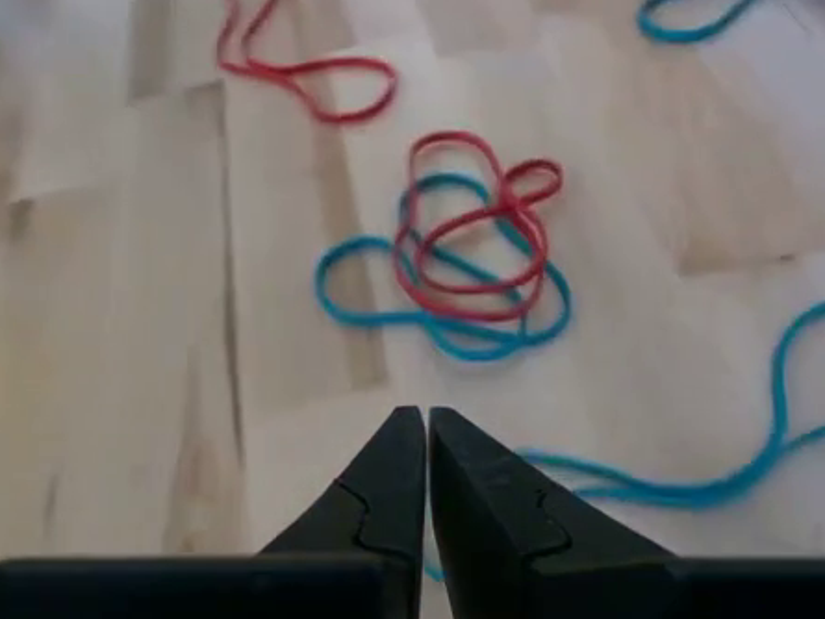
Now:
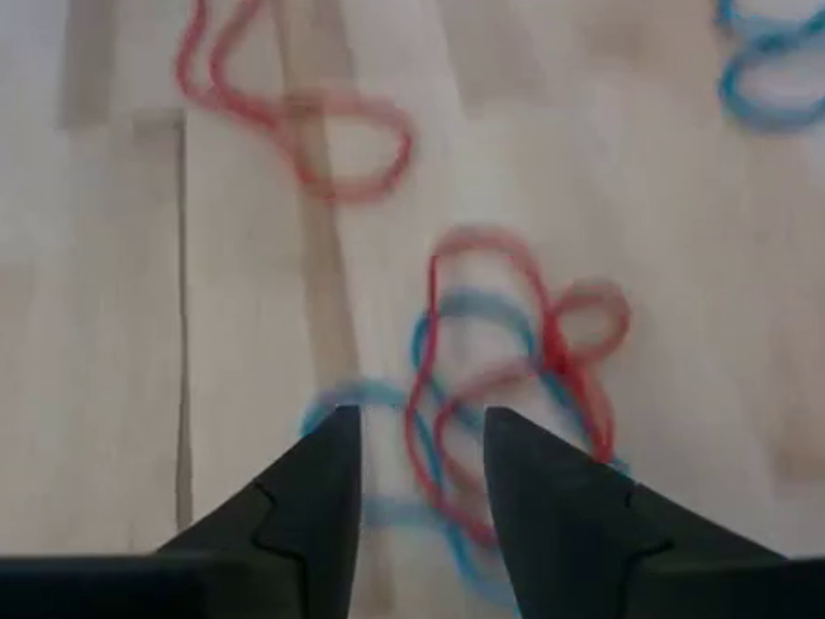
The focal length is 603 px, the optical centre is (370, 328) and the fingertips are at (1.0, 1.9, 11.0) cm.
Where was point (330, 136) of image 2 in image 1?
[334, 83]
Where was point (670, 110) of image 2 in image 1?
[598, 42]
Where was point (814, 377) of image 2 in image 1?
[711, 205]
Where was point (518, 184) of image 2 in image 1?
[478, 102]
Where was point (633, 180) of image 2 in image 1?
[568, 92]
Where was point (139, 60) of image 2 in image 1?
[187, 52]
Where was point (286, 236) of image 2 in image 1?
[302, 152]
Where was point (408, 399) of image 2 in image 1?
[395, 244]
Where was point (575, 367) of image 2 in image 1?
[521, 210]
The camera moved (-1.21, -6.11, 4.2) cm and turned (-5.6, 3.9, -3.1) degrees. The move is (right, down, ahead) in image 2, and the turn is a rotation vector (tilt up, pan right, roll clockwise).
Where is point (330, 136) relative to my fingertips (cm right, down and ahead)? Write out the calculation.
In image 1: (334, 83)
Lens distortion: small
With the camera's turn undone = (334, 83) rotated by (5.6, -3.9, 3.1) degrees = (306, 7)
Parallax in y = 7 - 136 = -129 px
Pixels from centre = 7 - 328 = -321 px
Depth = (focal length · move down - pixels from centre · move ahead) / parallax = (603 · (-6.11) - (-321) · 4.2) / (-129) = (-3684.33 - (-1348.2)) / (-129) = -2336.13 / (-129) = 18.1 cm
Right of the camera = (x - centre x) · depth / focal length = (330 - 370) · 18.1 / 603 = -1.2 cm
Down from the camera = (y - centre y) · depth / focal length = (136 - 328) · 18.1 / 603 = -5.8 cm
Offset = (right, down, depth) - fingertips = (-1.2, -5.8, 18.1) - (1.0, 1.9, 11.0) = (-2.2, -7.7, 7.1) cm
Between the fingers? no
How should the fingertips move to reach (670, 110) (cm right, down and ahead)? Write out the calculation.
In image 1: (598, 42)
Lens distortion: small
With the camera's turn undone = (598, 42) rotated by (5.6, -3.9, 3.1) degrees = (580, -13)
Parallax in y = -13 - 110 = -123 px
Pixels from centre = -13 - 328 = -341 px
Depth = (focal length · move down - pixels from centre · move ahead) / parallax = (603 · (-6.11) - (-341) · 4.2) / (-123) = (-3684.33 - (-1432.2)) / (-123) = -2252.13 / (-123) = 18.3 cm
Right of the camera = (x - centre x) · depth / focal length = (670 - 370) · 18.3 / 603 = 9.1 cm
Down from the camera = (y - centre y) · depth / focal length = (110 - 328) · 18.3 / 603 = -6.6 cm
Offset = (right, down, depth) - fingertips = (9.1, -6.6, 18.3) - (1.0, 1.9, 11.0) = (8.1, -8.5, 7.3) cm
Between the fingers? no
